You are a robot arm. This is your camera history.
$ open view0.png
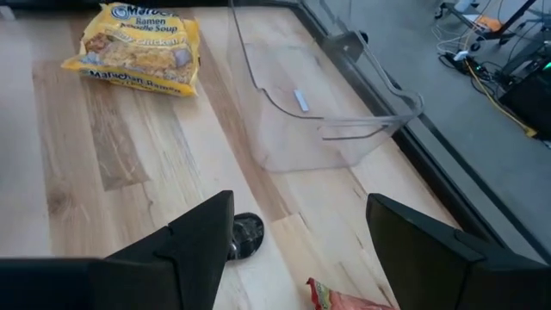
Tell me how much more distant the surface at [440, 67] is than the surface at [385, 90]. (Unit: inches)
84.7
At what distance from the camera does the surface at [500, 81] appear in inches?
100.4
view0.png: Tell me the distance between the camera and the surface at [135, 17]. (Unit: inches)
13.3
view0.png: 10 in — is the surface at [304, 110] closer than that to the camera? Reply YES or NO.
NO.
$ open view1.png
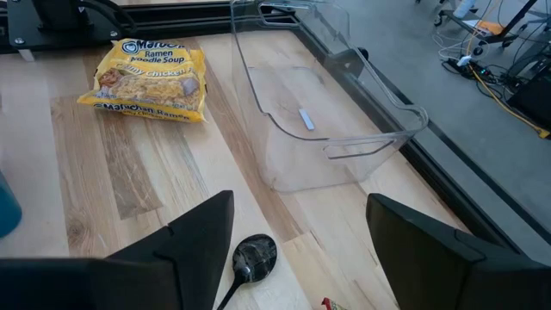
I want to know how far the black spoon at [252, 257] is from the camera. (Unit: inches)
10.3
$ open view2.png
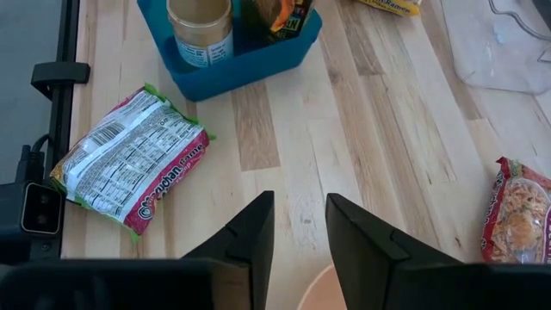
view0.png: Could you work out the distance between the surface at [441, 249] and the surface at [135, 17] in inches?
15.5
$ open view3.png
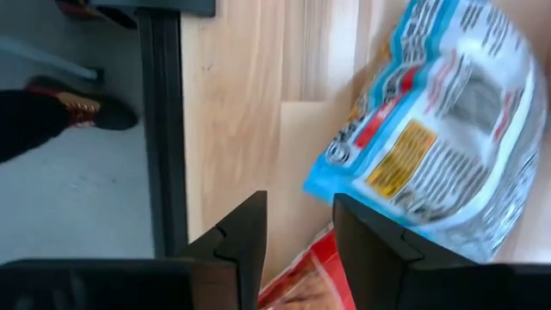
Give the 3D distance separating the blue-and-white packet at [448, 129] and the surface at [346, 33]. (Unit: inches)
3.1
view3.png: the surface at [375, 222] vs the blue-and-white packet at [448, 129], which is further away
blue-and-white packet at [448, 129]
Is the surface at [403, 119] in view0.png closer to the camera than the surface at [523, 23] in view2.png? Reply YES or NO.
YES.
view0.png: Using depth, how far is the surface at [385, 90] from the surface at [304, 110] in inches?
4.2
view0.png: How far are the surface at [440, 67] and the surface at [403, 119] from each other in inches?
107.0
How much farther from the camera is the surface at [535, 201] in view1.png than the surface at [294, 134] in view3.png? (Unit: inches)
60.1
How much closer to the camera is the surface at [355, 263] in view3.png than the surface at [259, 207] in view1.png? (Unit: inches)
8.7
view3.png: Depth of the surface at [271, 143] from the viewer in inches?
6.5
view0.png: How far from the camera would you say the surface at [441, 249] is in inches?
2.6
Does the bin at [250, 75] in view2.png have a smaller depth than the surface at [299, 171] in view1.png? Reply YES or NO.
NO.
